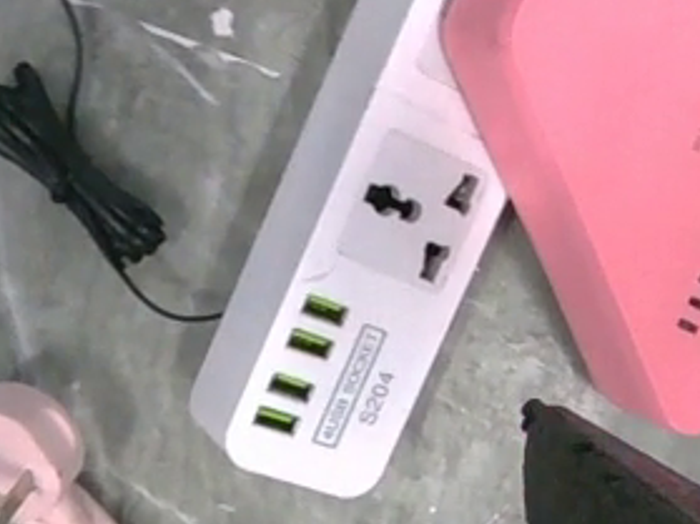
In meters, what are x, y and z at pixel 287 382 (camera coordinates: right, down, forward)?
(-0.017, 0.032, 0.283)

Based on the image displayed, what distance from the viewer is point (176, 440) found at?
32.0cm

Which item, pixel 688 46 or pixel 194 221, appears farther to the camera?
pixel 194 221

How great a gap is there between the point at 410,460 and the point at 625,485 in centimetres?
21.7

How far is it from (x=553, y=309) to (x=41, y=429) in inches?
5.97

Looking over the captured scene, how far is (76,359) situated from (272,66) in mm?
103

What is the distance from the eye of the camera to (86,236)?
0.312m

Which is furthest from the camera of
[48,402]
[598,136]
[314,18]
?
[314,18]

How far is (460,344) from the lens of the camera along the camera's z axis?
32.5 centimetres

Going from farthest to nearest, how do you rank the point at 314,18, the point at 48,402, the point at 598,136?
1. the point at 314,18
2. the point at 48,402
3. the point at 598,136

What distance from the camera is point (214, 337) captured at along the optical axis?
29.9cm

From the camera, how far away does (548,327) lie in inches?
12.88

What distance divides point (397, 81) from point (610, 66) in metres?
0.050

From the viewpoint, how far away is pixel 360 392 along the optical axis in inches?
11.34

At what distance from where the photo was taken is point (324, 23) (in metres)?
0.313

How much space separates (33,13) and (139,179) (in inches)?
2.20

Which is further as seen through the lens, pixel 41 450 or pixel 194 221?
pixel 194 221

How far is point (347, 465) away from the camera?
291mm

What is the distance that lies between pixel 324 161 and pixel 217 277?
5.7cm

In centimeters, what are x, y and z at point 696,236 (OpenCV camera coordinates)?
(8.7, -0.6, 28.4)

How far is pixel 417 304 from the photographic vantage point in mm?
289

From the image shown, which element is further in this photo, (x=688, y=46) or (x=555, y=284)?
(x=555, y=284)

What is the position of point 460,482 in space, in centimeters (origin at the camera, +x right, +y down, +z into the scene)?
(3.2, 6.7, 32.9)
